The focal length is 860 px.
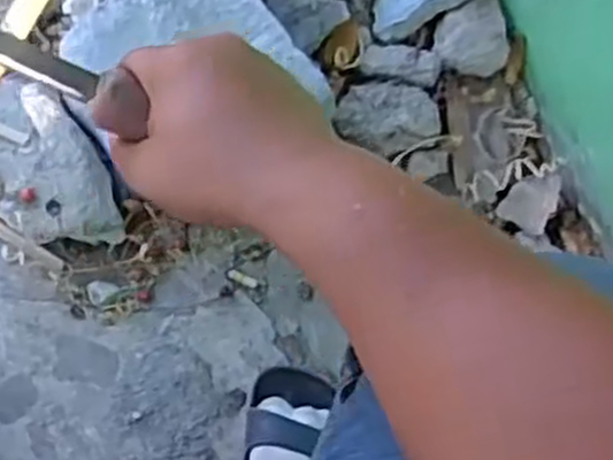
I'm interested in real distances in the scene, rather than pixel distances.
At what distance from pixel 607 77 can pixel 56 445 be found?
57.1cm

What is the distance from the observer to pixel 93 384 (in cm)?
77.6

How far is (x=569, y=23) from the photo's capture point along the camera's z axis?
83.8cm

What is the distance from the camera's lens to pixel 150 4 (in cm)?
82.0

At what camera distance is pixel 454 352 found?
1.109ft

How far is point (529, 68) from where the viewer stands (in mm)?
901

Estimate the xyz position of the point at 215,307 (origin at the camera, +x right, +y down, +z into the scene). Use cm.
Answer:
(-9.3, 7.6, 82.6)

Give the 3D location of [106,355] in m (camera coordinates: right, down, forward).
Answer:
(-0.194, 0.120, 0.792)

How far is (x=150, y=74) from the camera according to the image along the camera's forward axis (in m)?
0.415

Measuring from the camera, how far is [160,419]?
77.5 cm

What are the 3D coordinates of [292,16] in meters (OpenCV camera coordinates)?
(-0.026, -0.205, 0.889)

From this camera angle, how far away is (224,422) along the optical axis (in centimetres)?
78.7

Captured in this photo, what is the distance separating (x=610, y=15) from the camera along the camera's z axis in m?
0.796
